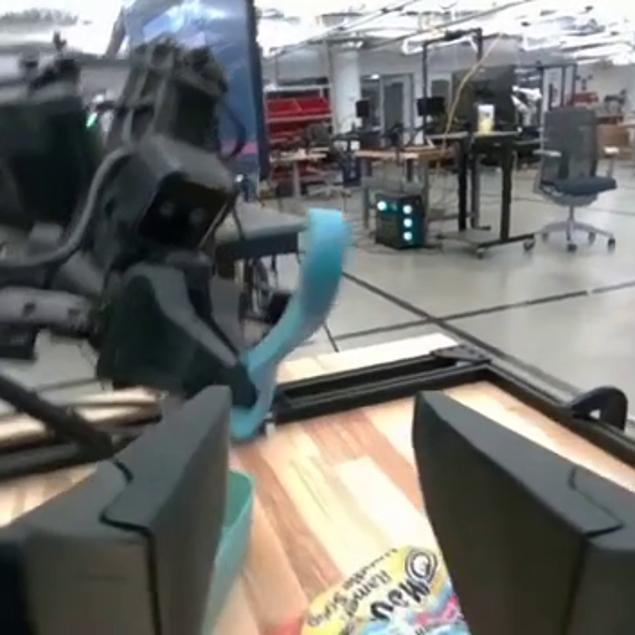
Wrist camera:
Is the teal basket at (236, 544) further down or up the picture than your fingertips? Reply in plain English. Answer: The teal basket at (236, 544) is further down in the picture.
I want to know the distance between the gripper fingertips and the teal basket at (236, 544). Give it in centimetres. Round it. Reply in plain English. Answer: I'd put it at 37 cm.
